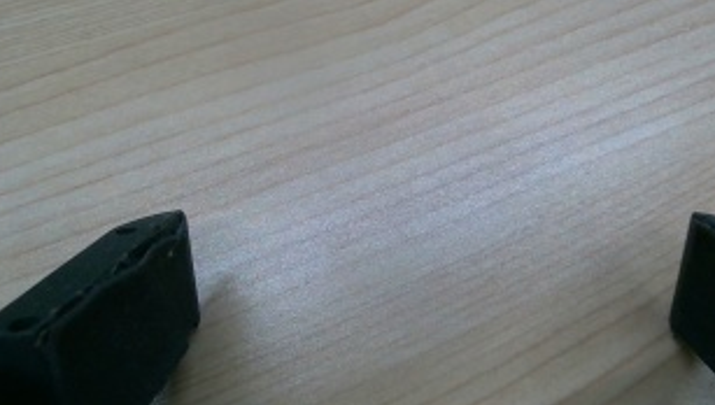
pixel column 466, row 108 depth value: 11.8 centimetres
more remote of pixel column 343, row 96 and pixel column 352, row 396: pixel column 343, row 96
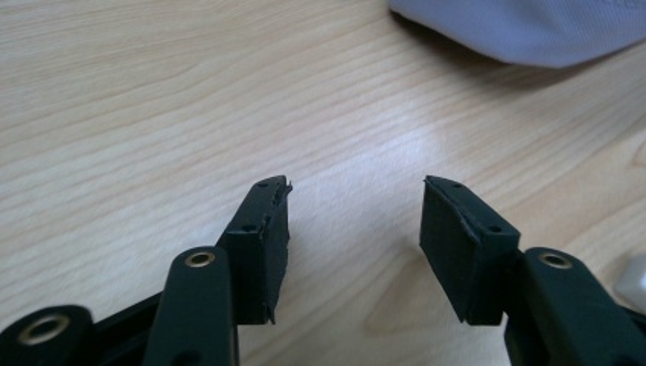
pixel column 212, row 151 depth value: 12.6 centimetres
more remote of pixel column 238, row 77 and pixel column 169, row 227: pixel column 238, row 77
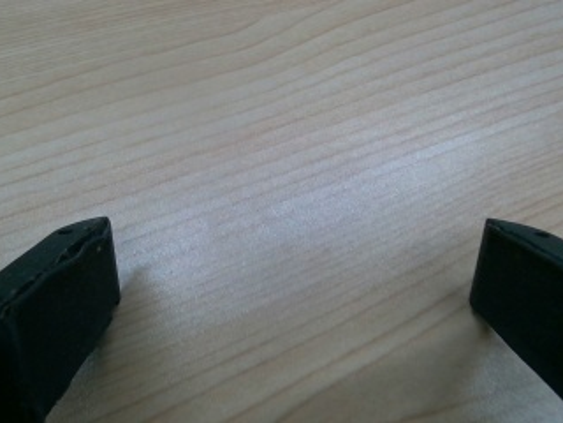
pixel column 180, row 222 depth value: 10.6 centimetres
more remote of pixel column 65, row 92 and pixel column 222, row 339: pixel column 65, row 92
